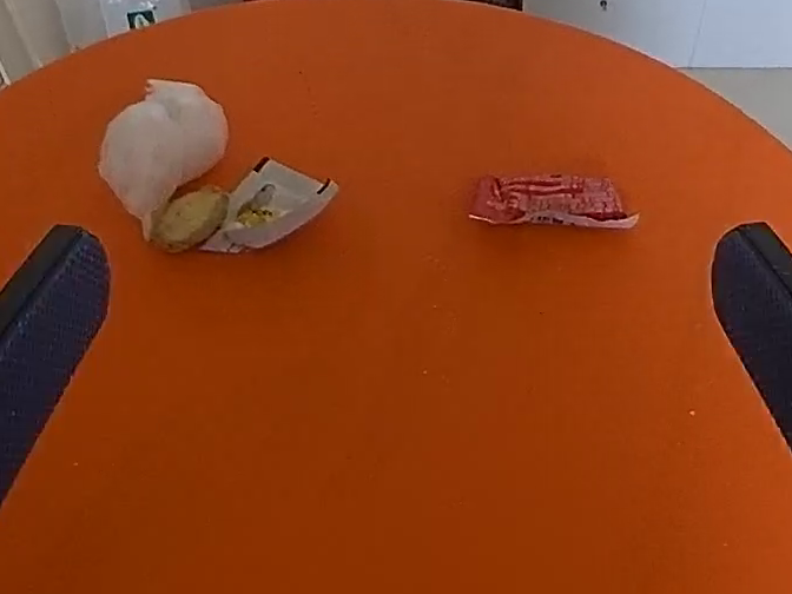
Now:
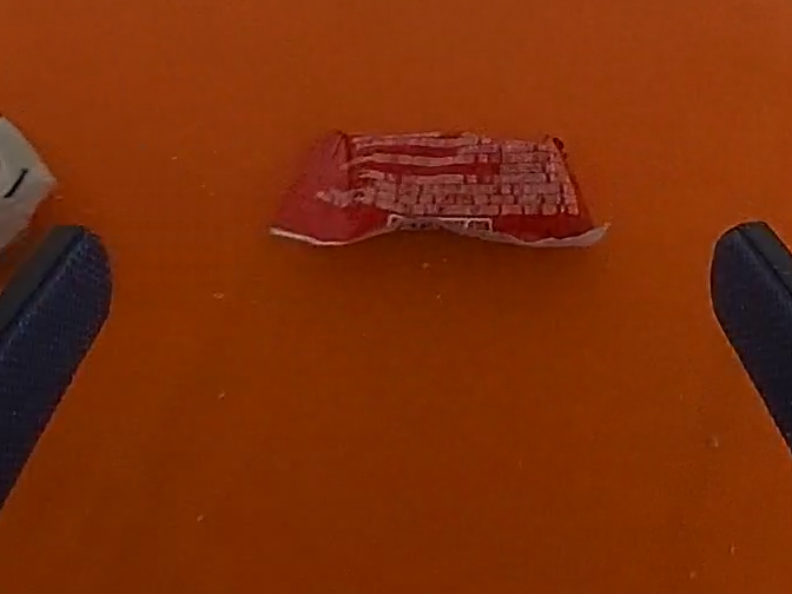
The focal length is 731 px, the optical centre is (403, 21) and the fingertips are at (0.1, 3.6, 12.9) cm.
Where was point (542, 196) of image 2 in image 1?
[605, 203]
